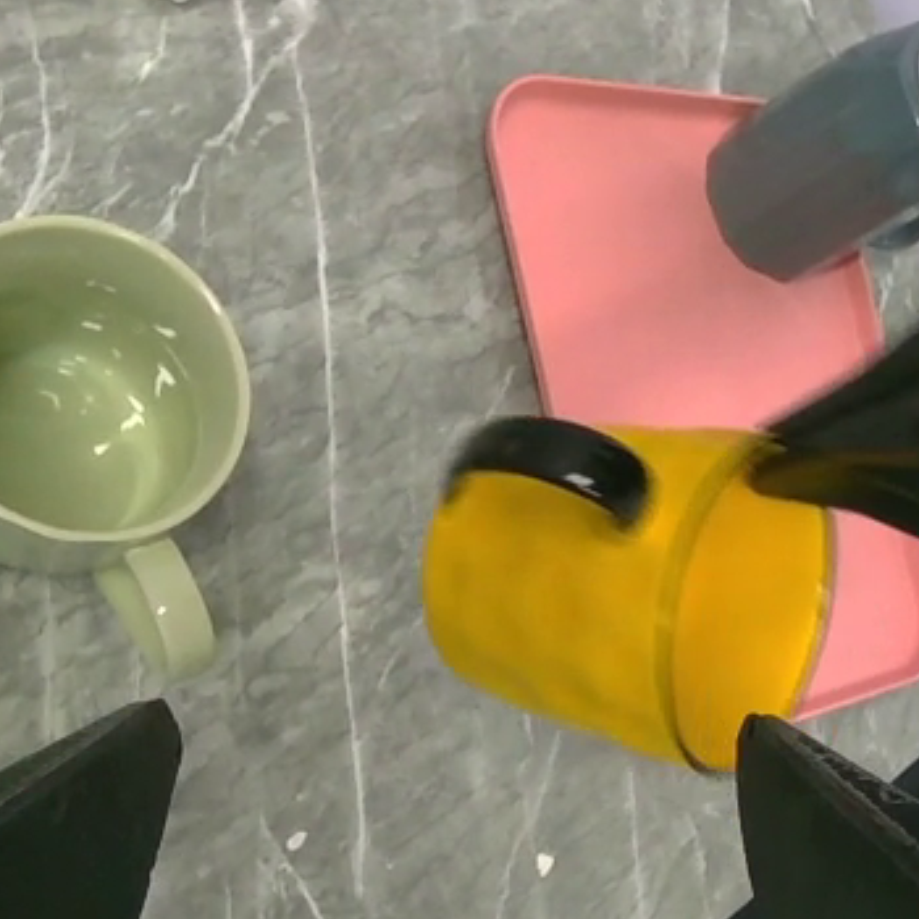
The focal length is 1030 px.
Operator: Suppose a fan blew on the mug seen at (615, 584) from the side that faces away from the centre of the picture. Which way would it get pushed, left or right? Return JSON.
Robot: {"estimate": "left"}
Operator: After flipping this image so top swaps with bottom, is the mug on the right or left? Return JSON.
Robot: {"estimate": "right"}
